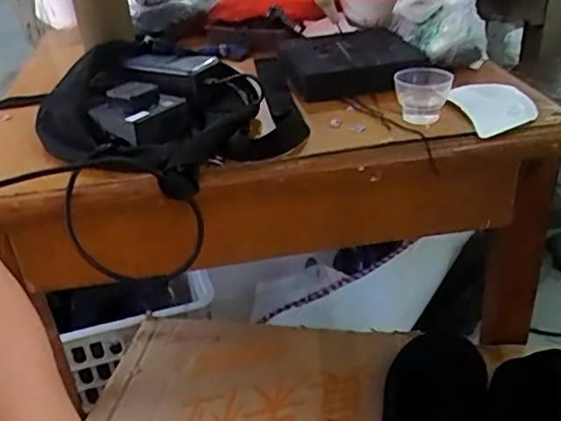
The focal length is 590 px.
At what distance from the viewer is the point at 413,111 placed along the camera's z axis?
1.898 ft

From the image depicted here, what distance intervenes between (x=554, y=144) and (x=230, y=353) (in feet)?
1.424

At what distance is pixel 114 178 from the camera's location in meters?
0.525

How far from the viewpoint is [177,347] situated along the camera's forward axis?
2.422 feet

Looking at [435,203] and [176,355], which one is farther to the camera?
[176,355]

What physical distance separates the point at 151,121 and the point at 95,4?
0.262 metres

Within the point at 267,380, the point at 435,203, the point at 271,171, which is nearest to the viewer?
the point at 271,171

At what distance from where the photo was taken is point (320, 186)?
1.803 ft

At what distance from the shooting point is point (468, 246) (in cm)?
102.8

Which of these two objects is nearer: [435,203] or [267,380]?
[435,203]

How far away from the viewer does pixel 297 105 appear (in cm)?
64.1

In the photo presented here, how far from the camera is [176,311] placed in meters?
0.827

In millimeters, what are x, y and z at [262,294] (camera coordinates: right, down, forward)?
(-39, 178, 1253)

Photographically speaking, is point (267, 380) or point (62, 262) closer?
point (62, 262)

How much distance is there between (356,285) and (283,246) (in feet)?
1.598

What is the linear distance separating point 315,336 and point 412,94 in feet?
1.069

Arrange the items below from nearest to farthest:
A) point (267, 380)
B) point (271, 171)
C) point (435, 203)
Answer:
point (271, 171)
point (435, 203)
point (267, 380)

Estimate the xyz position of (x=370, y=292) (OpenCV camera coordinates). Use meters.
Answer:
(0.156, 0.143, 1.028)

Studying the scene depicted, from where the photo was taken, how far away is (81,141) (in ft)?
1.860

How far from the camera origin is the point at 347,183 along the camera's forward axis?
552 mm

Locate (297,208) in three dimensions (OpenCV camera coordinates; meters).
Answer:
(0.016, -0.002, 0.558)

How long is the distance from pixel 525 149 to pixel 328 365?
12.74 inches

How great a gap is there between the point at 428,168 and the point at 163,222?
25.1cm
